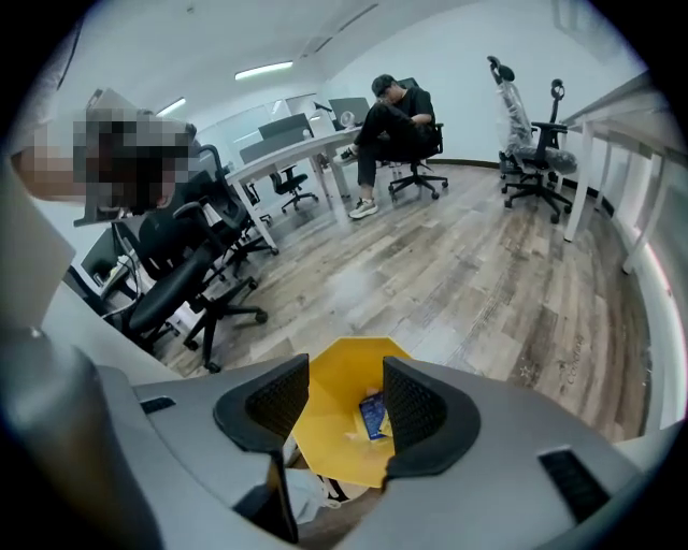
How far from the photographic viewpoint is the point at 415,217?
1116 mm

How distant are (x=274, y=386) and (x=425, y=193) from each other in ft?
6.00

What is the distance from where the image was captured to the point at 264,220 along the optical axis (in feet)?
7.79

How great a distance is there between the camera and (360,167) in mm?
1208

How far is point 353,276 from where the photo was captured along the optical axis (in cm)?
84.7

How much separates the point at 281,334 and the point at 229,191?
111.1cm

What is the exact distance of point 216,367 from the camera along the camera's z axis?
649mm

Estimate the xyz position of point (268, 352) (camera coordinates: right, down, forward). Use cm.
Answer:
(-33.7, 33.1, 65.1)

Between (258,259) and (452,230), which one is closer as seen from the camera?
(452,230)

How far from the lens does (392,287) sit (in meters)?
0.71

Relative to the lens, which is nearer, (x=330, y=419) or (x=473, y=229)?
(x=330, y=419)

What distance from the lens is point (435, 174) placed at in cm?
187.1

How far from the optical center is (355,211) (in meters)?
1.39

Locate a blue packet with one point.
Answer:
(374, 413)

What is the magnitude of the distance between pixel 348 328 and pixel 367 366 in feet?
1.04

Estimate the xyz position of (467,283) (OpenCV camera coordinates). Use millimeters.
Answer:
(516, 19, 590)

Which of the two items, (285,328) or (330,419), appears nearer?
(330,419)

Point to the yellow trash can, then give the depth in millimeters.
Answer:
(328, 413), 291 millimeters

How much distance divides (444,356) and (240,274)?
1.60 meters
